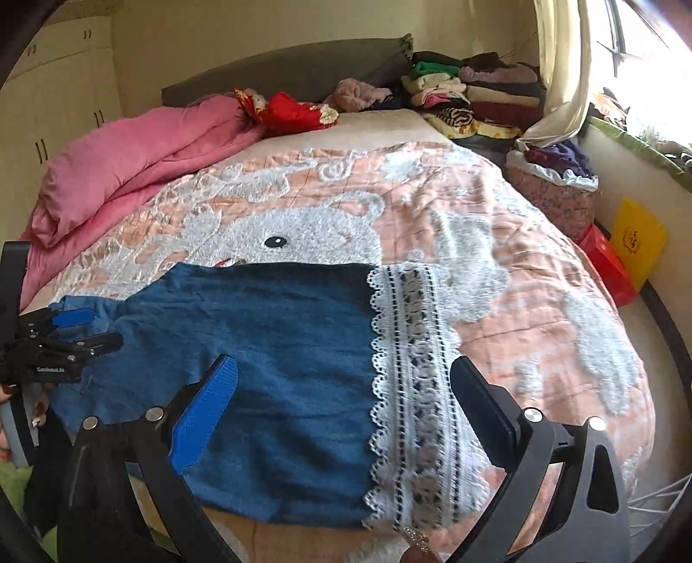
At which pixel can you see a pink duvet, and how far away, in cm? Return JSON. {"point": [129, 164], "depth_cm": 47.8}
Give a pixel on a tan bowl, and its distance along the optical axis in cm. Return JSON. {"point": null, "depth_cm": null}
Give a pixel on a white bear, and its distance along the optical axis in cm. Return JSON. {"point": [311, 229], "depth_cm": 34.1}
